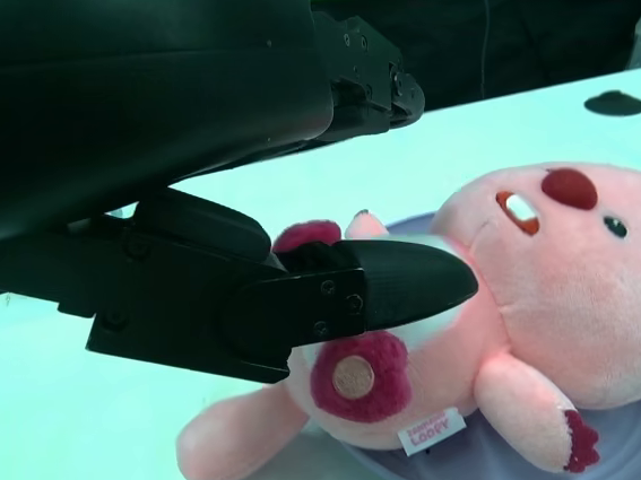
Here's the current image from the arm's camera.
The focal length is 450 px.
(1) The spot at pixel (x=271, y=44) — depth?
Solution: About 80 mm
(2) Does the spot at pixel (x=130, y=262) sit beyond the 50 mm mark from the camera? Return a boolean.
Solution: True
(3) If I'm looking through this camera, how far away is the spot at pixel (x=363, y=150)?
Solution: About 484 mm
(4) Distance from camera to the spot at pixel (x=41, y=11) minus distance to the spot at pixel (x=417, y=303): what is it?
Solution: About -59 mm
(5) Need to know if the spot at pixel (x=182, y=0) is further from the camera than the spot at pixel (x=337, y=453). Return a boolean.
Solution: False
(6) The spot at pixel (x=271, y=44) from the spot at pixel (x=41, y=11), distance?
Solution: About 35 mm
